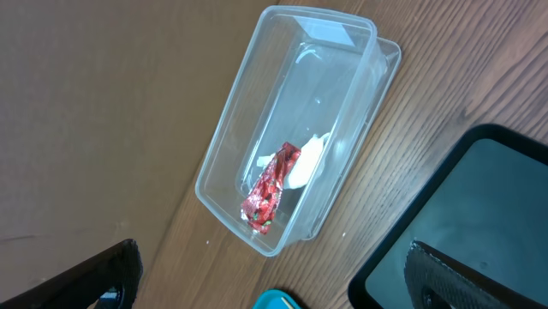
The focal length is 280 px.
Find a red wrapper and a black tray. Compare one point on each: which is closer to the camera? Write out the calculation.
Red wrapper: at (259, 205), depth: about 40.9 cm
Black tray: at (529, 148), depth: about 28.9 cm
Comparison: 28.9 < 40.9
Closer: black tray
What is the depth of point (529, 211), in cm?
28.9
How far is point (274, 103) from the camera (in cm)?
49.9
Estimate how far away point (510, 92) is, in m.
0.310
